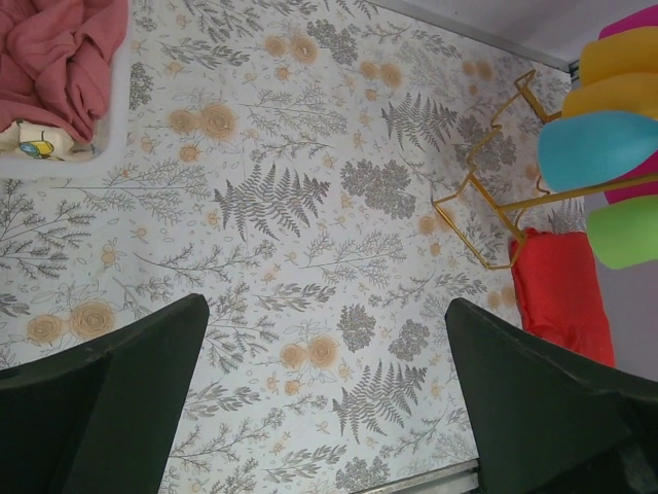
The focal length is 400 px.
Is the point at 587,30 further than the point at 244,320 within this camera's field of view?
Yes

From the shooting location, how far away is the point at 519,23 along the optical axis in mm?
731

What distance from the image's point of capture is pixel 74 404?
2.88 inches

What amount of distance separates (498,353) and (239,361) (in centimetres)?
40.4

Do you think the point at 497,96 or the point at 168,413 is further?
the point at 497,96

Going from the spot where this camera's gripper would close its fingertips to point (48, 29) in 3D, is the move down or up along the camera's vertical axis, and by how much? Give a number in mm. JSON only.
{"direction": "up", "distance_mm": 199}

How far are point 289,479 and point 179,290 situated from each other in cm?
25.9

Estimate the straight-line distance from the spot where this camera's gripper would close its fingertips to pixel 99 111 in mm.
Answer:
310

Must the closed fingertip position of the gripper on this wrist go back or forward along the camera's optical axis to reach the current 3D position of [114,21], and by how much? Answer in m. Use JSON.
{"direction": "forward", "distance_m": 0.186}

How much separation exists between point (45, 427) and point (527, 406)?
0.308ft

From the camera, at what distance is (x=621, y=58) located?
1.600 feet

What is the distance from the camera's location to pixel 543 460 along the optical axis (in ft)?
0.267

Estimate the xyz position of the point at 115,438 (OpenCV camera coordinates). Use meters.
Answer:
(-0.048, 0.041, 0.087)

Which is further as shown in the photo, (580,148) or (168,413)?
(580,148)

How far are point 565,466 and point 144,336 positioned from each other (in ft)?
0.318

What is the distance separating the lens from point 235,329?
467mm

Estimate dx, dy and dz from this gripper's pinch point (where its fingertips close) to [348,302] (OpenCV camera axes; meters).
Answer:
(0.026, 0.048, 0.388)

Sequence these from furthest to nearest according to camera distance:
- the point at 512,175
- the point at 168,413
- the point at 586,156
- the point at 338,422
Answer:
the point at 512,175, the point at 338,422, the point at 586,156, the point at 168,413

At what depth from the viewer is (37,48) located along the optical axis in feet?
1.024

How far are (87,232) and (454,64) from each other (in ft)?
2.039

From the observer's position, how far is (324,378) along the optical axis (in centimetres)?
50.9

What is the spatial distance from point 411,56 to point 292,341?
48.7 cm

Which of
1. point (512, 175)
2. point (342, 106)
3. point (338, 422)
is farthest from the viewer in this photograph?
point (512, 175)

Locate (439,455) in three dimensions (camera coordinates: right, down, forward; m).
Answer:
(0.156, 0.293, 0.574)

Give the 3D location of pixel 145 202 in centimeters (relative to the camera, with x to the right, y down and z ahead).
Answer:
(-20.6, -5.6, 44.0)

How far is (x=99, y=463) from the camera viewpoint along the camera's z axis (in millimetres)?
81

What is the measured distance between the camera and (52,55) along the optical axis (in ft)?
1.031
